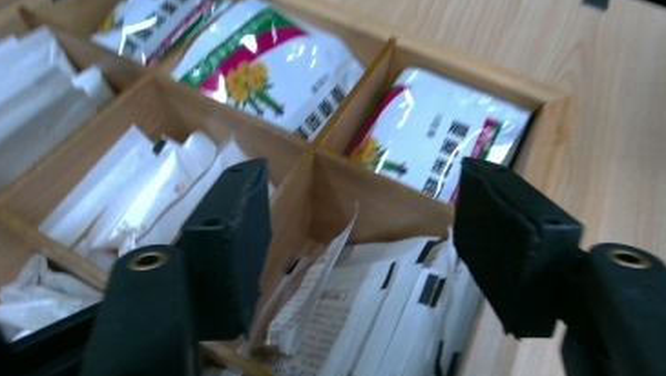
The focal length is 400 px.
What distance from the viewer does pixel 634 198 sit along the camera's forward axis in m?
0.230

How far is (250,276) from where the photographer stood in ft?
0.282

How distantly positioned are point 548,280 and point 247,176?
0.224ft

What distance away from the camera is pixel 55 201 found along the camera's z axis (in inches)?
5.16

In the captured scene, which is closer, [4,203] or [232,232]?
[232,232]

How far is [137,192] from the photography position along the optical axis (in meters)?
0.140

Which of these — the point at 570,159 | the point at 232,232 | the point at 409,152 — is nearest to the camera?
the point at 232,232

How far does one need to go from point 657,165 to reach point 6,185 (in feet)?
1.086

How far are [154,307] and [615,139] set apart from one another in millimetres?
293

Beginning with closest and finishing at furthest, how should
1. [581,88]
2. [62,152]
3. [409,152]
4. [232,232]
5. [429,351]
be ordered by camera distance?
[232,232] < [429,351] < [62,152] < [409,152] < [581,88]

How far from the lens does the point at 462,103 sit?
0.167 metres

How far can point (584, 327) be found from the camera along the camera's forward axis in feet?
0.217

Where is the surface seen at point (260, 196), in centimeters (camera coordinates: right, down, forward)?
(-1.7, 0.2, 9.5)

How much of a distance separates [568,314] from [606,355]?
0.042 ft

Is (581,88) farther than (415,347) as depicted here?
Yes

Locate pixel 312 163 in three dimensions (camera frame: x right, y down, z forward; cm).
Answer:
(-0.7, -0.9, 14.1)

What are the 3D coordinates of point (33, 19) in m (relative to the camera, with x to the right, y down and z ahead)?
(-0.123, -0.069, 0.165)

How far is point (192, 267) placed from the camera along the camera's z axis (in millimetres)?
76

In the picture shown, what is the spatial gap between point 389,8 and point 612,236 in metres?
0.227

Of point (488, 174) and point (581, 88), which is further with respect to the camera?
point (581, 88)

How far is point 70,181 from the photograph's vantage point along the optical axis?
0.134 meters

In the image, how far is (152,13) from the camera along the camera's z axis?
17.7 centimetres

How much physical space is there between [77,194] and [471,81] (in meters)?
0.157
